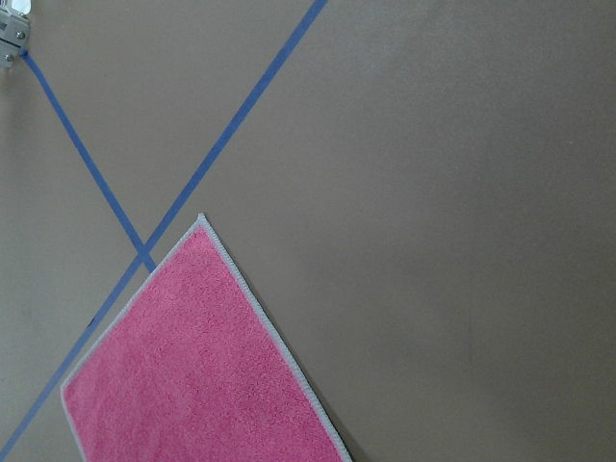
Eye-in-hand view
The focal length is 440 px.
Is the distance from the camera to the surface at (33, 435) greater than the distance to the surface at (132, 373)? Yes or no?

yes

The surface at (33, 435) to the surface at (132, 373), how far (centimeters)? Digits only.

18.2

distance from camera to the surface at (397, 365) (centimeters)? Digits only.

25.8

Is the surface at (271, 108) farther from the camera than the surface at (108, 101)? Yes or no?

no

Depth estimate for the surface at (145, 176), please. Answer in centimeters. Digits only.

40.3

